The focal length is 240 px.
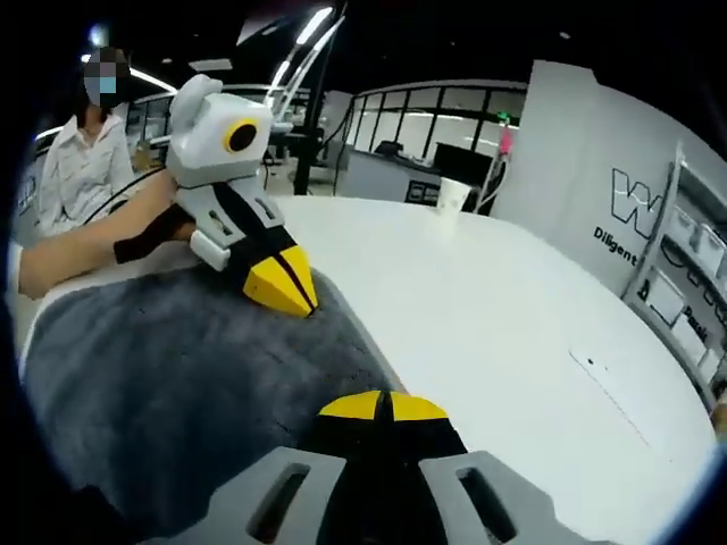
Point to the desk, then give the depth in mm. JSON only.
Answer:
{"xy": [511, 329], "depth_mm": 207}

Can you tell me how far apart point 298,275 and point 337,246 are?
11.2 cm

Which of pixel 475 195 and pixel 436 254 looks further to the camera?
pixel 475 195

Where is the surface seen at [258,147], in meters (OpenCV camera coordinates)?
(-0.093, -0.107, 0.148)

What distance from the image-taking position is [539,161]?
1.760 m

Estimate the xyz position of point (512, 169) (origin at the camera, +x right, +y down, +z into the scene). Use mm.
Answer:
(1392, -1185, 2001)

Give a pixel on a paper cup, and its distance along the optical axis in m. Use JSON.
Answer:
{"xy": [454, 195], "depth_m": 0.494}

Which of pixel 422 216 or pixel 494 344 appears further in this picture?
pixel 422 216

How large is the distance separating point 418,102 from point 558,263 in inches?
190.57

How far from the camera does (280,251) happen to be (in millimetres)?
156

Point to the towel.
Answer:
[170, 387]

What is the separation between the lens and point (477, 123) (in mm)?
2891

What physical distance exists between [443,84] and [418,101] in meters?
0.771

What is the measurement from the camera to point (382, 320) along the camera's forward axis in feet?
0.584

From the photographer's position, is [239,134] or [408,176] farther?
[408,176]

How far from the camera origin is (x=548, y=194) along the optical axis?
1.800 m

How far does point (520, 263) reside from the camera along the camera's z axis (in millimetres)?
392

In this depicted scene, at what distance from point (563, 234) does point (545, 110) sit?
1.313 m

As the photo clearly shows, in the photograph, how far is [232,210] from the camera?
0.148 meters

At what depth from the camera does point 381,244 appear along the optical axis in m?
0.297
